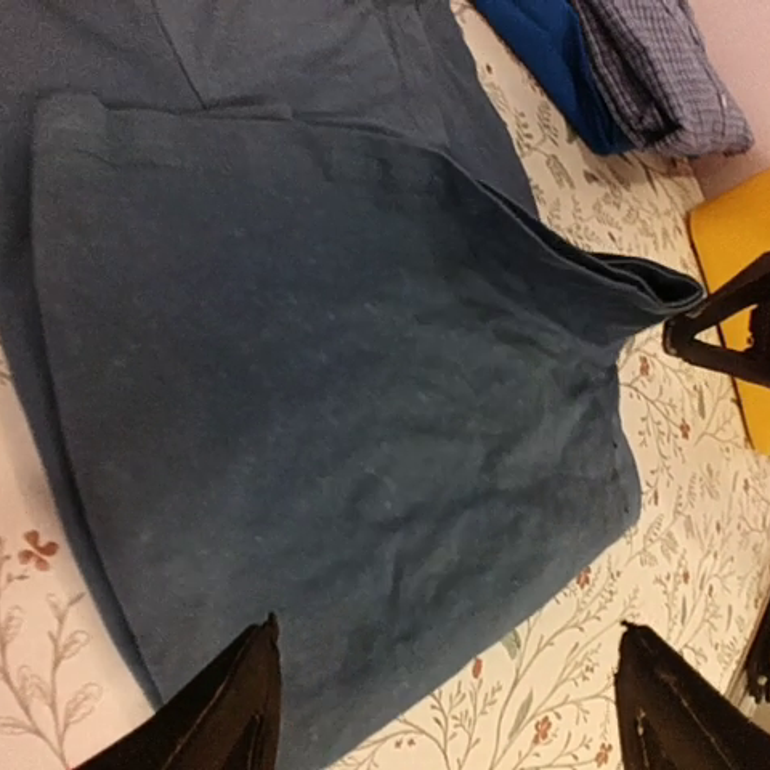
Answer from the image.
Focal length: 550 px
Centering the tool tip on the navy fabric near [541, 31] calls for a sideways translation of 65 millimeters right.
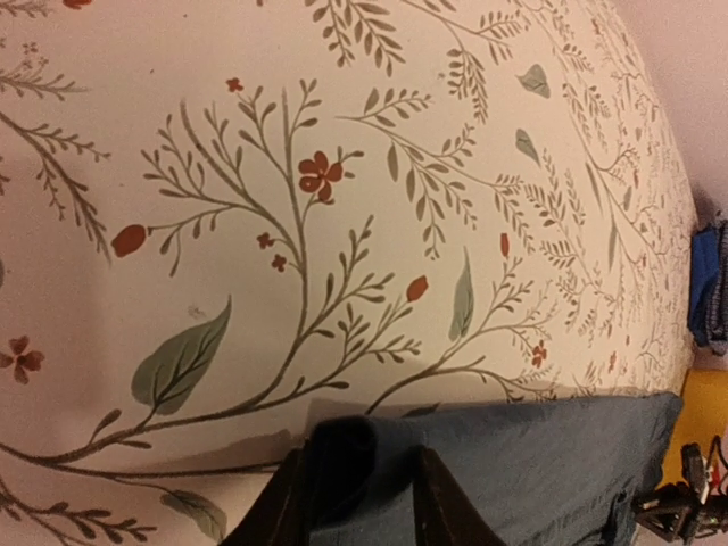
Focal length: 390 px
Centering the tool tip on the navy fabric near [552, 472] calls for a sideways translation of 116 millimeters right.
